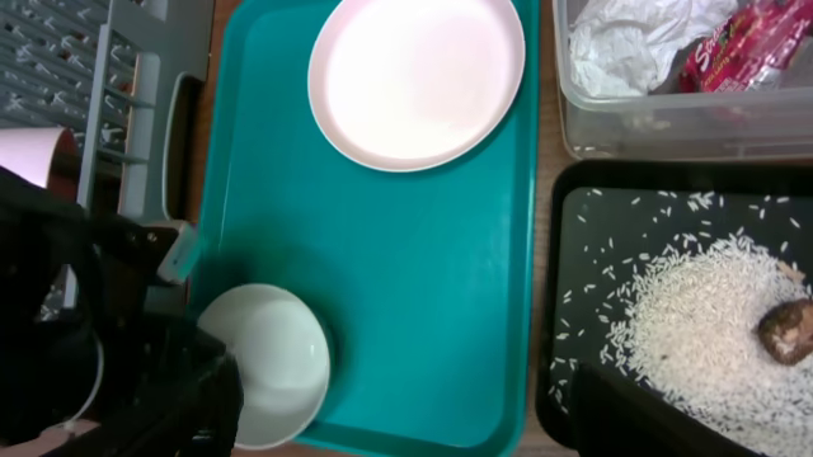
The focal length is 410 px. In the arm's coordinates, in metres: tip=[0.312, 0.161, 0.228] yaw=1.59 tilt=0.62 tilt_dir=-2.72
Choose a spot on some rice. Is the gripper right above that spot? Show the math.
Rice: at (712, 316)
Spot straight below the gripper: (485, 311)
Gap right in the picture ~ 0.150 m
Gap up in the picture ~ 0.001 m
Picture right, in the arm's axes = (cos(yaw), sin(yaw)) = (cos(1.59), sin(1.59)) = (-0.019, 1.000)
Picture up, in the arm's axes = (-sin(yaw), cos(yaw)) = (-1.000, -0.019)
Move = gap right * picture right + gap up * picture up = 0.150 * (-0.019, 1.000) + 0.001 * (-1.000, -0.019) = (-0.004, 0.150) m
Target = tip + move = (0.312, 0.161) + (-0.004, 0.150) = (0.308, 0.311) m
Length of the move = sqrt((-0.004)**2 + 0.150**2) = 0.150 m
Lined up (within 0.02 m)? 0.150 >= 0.02, so no
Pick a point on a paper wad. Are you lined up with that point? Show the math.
Paper wad: at (630, 46)
Spot straight below the gripper: (485, 311)
Gap right in the picture ~ 0.102 m
Gap up in the picture ~ 0.179 m
Picture right, in the arm's axes = (cos(yaw), sin(yaw)) = (cos(1.59), sin(1.59)) = (-0.019, 1.000)
Picture up, in the arm's axes = (-sin(yaw), cos(yaw)) = (-1.000, -0.019)
Move = gap right * picture right + gap up * picture up = 0.102 * (-0.019, 1.000) + 0.179 * (-1.000, -0.019) = (-0.181, 0.099) m
Target = tip + move = (0.312, 0.161) + (-0.181, 0.099) = (0.131, 0.260) m
Length of the move = sqrt((-0.181)**2 + 0.099**2) = 0.206 m
Lined up (within 0.02 m)? 0.206 >= 0.02, so no
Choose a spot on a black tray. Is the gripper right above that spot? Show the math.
Black tray: at (574, 254)
Spot straight below the gripper: (485, 311)
Gap right in the picture ~ 0.066 m
Gap up in the picture ~ 0.044 m
Picture right, in the arm's axes = (cos(yaw), sin(yaw)) = (cos(1.59), sin(1.59)) = (-0.019, 1.000)
Picture up, in the arm's axes = (-sin(yaw), cos(yaw)) = (-1.000, -0.019)
Move = gap right * picture right + gap up * picture up = 0.066 * (-0.019, 1.000) + 0.044 * (-1.000, -0.019) = (-0.045, 0.065) m
Target = tip + move = (0.312, 0.161) + (-0.045, 0.065) = (0.267, 0.226) m
Length of the move = sqrt((-0.045)**2 + 0.065**2) = 0.079 m
Lined up (within 0.02 m)? 0.079 >= 0.02, so no
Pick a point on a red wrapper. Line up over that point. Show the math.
Red wrapper: at (750, 51)
Spot straight below the gripper: (485, 311)
Gap right in the picture ~ 0.179 m
Gap up in the picture ~ 0.178 m
Picture right, in the arm's axes = (cos(yaw), sin(yaw)) = (cos(1.59), sin(1.59)) = (-0.019, 1.000)
Picture up, in the arm's axes = (-sin(yaw), cos(yaw)) = (-1.000, -0.019)
Move = gap right * picture right + gap up * picture up = 0.179 * (-0.019, 1.000) + 0.178 * (-1.000, -0.019) = (-0.181, 0.176) m
Target = tip + move = (0.312, 0.161) + (-0.181, 0.176) = (0.131, 0.337) m
Length of the move = sqrt((-0.181)**2 + 0.176**2) = 0.252 m
Lined up already (within 0.02 m)? 0.252 >= 0.02, so no
